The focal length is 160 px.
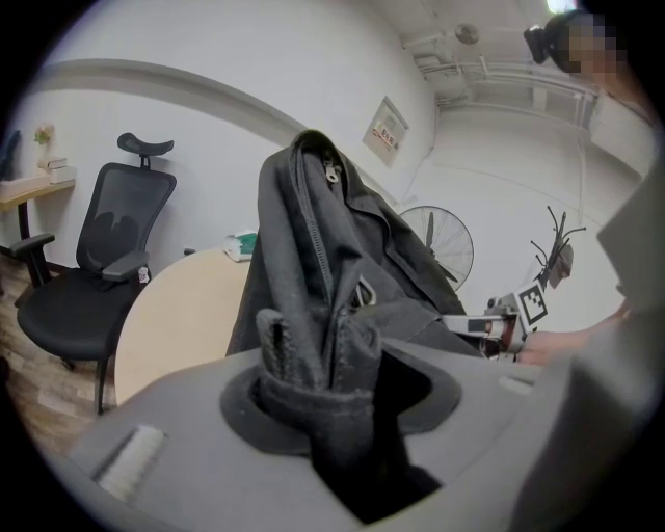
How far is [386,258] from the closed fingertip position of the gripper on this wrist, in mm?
158

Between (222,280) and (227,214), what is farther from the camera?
(227,214)

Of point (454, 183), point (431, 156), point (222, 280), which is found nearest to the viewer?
point (222, 280)

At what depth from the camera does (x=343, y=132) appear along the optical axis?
0.958 metres

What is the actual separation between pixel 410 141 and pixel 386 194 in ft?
2.283

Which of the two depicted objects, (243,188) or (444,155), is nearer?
(243,188)

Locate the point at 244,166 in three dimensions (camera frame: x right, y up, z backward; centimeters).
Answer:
(-60.0, 65.0, -85.6)

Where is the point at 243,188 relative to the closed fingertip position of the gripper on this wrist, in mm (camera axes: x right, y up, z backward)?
(-632, 573, -810)

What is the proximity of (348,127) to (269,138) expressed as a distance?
58.4 centimetres

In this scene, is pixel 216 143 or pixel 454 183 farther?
pixel 454 183

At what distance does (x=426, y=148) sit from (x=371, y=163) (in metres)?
1.015

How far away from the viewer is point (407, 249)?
0.825 feet

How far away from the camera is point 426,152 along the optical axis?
5.044 feet

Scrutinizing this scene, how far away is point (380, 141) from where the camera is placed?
1168 millimetres

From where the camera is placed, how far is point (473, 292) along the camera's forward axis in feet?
3.607

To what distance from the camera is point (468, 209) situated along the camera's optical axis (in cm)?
121.6

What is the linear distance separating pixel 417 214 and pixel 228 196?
136.5 cm

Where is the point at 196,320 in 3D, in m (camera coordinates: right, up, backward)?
(-0.229, -0.093, -0.201)

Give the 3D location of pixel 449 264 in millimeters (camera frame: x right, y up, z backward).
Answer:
(907, 0, -1084)

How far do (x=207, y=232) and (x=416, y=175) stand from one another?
215.7cm

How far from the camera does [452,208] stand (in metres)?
1.319

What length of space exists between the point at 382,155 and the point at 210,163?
138.2 cm

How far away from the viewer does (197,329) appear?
18.7 centimetres

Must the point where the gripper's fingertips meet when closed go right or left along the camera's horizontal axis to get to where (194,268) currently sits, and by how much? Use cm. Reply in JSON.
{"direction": "left", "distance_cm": 36.0}

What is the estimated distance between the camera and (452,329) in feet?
0.623

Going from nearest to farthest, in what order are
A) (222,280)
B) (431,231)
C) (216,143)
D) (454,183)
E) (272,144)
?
(222,280), (216,143), (272,144), (431,231), (454,183)
